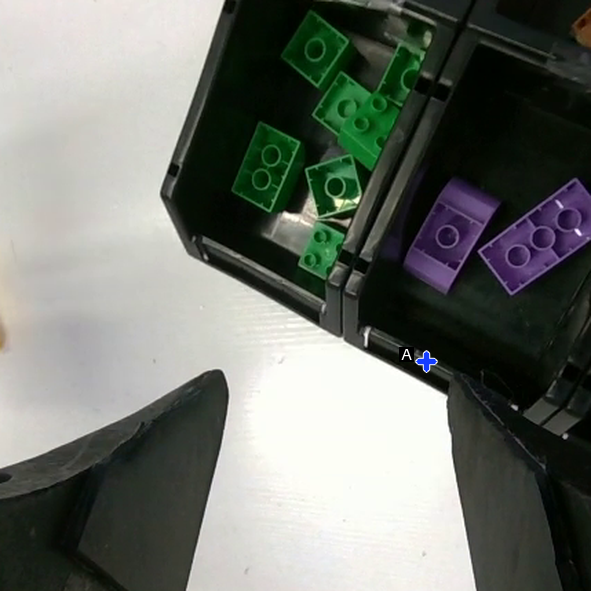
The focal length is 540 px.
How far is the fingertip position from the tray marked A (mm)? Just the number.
161
